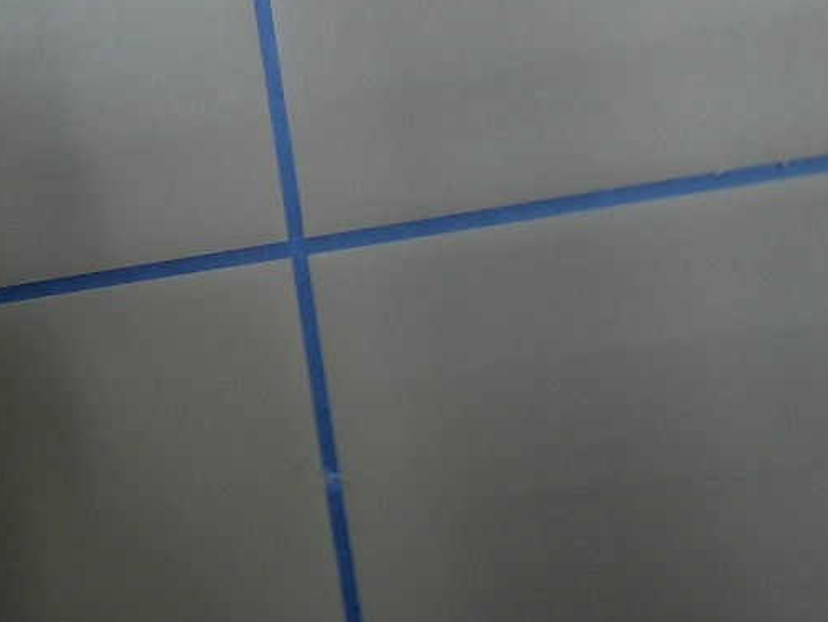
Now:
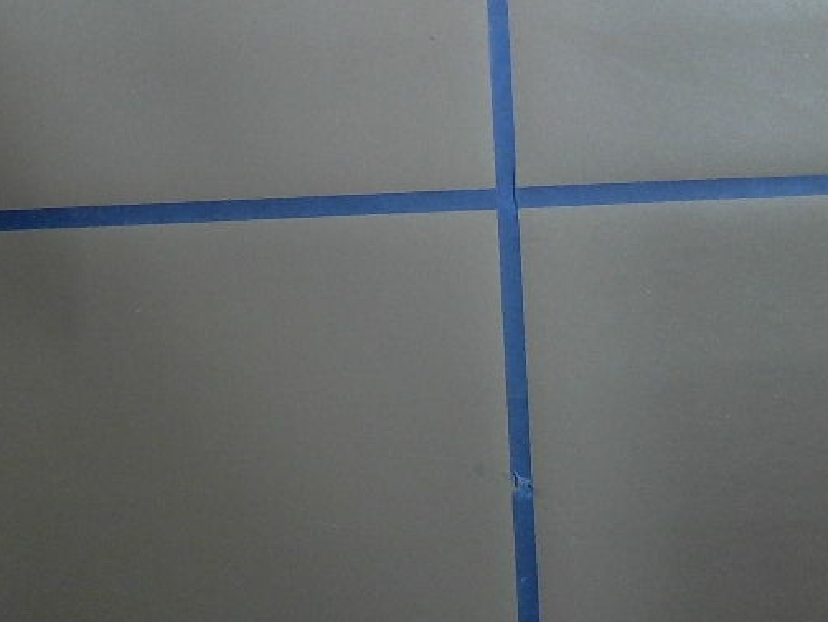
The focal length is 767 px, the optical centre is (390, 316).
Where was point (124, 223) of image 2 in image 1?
[15, 303]
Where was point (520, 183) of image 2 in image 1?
[307, 235]
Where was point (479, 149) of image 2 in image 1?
[271, 212]
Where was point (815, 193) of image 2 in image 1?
[550, 213]
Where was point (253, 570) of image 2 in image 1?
[135, 558]
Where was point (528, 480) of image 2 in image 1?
[336, 474]
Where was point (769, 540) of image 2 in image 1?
[536, 506]
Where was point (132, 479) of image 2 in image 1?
[42, 496]
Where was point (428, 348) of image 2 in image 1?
[248, 376]
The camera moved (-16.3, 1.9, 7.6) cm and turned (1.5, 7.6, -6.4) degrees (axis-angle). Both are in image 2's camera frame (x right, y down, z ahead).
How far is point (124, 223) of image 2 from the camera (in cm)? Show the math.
Match in image 1: (15, 303)
Lens distortion: small
With the camera's turn undone = (15, 303) rotated by (-1.5, -7.6, 6.4) degrees = (-117, 272)
Disparity in x = -117 - 124 = -241 px
Pixels from centre = -117 - 390 = -507 px
Depth = (focal length * move right - pixels from centre * move ahead) / disparity = (767 * (-16.3) - (-507) * 7.6) / (-241) = (-12502.1 - (-3853.2)) / (-241) = -8648.9 / (-241) = 35.9 cm
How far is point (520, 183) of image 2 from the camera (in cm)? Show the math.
Match in image 1: (307, 235)
Lens distortion: small
With the camera's turn undone = (307, 235) rotated by (-1.5, -7.6, 6.4) degrees = (211, 239)
Disparity in x = 211 - 520 = -309 px
Pixels from centre = 211 - 390 = -179 px
Depth = (focal length * move right - pixels from centre * move ahead) / disparity = (767 * (-16.3) - (-179) * 7.6) / (-309) = (-12502.1 - (-1360.4)) / (-309) = -11141.7 / (-309) = 36.1 cm
